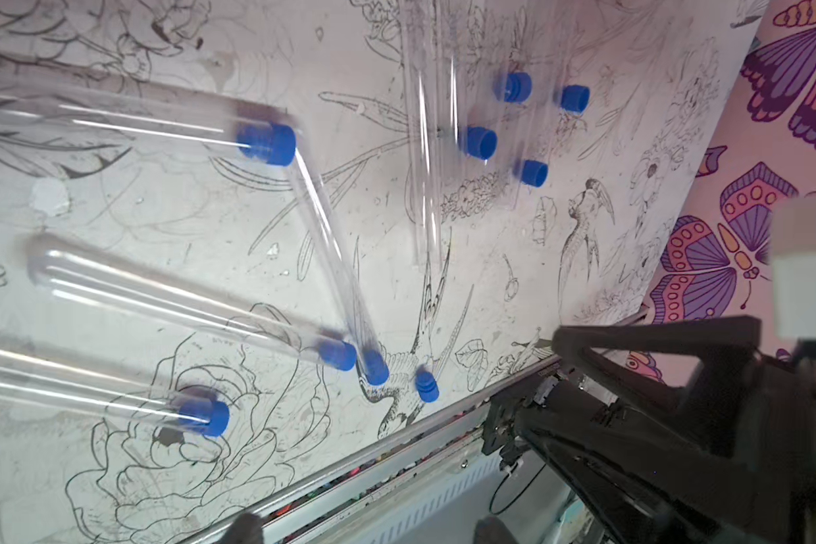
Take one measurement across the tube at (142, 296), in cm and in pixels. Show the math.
Real span ≈ 15.7 cm
Endpoints: (27, 258), (352, 368)
Span in the image = √((352 − 27)² + (368 − 258)²) = 343 px
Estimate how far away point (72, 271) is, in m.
0.158
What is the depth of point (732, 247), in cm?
60.1
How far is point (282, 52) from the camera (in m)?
0.177
